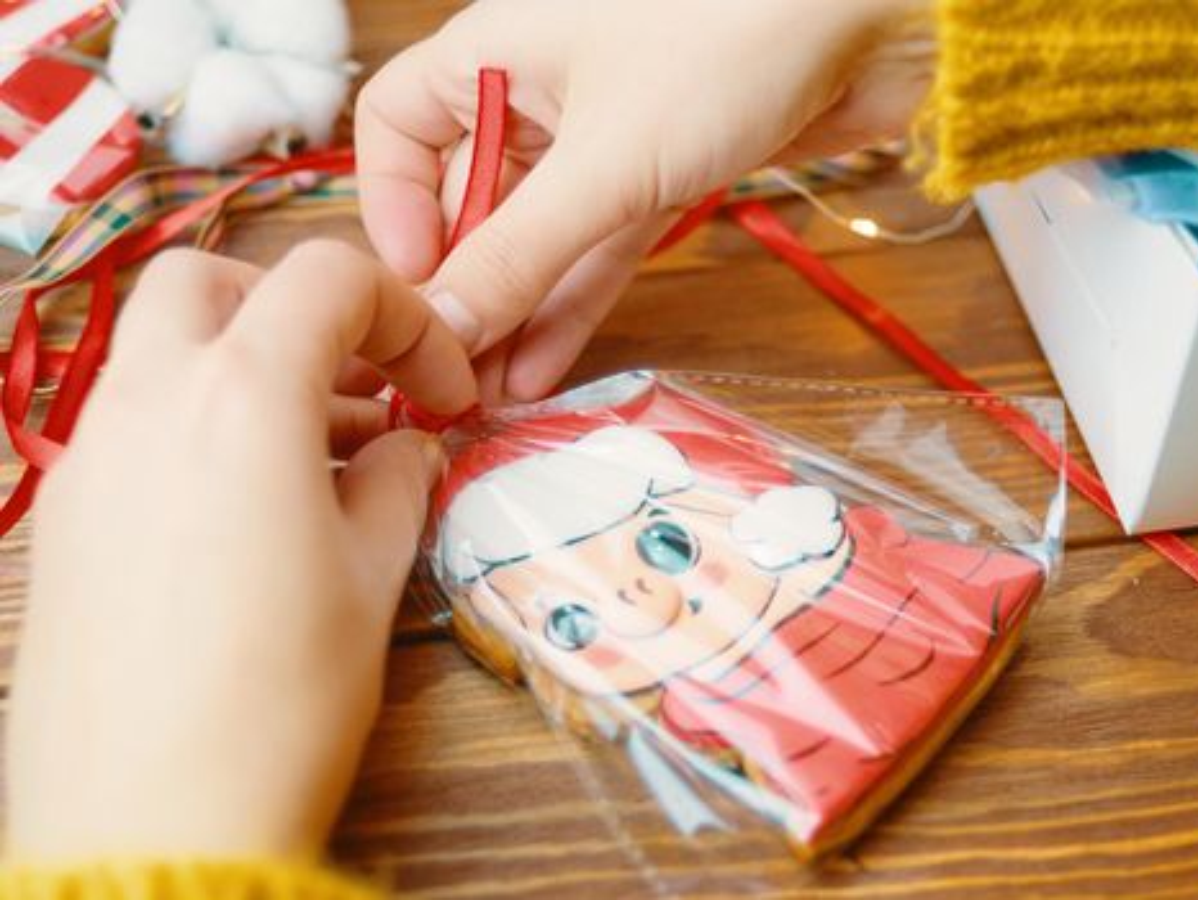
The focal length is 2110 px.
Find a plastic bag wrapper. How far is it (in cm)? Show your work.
Location: (746, 590)
Edge pixels: (422, 564), (1039, 595)
Size in pixels = sqrt((1039 - 422)**2 + (595 - 564)**2) = 618 px
Physical size ~ 9.5 cm
Depth = focal length * physical size / size in pixels = 2110 * 9.5 / 618 = 32.4 cm
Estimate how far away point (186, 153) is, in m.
0.415
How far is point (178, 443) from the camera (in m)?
0.286
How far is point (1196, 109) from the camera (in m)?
0.330
